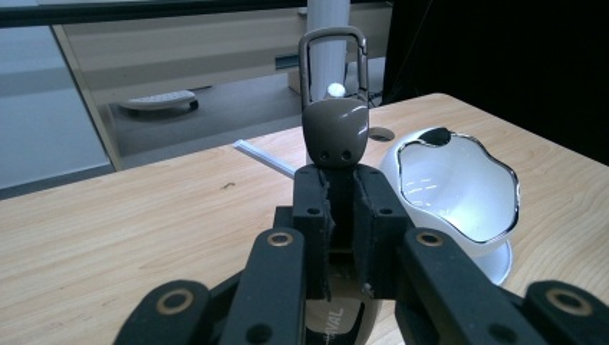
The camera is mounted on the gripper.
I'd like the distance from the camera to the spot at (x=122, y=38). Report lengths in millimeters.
1155 mm
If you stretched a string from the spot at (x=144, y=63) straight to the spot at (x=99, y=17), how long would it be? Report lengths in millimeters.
230 mm
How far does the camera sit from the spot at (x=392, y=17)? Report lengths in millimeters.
1373 mm
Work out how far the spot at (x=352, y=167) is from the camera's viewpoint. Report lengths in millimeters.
118 mm
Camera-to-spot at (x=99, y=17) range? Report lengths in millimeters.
1025 mm
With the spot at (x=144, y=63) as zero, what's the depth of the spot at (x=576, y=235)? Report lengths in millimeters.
-881 mm
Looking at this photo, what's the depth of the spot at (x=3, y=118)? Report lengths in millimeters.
1092 mm
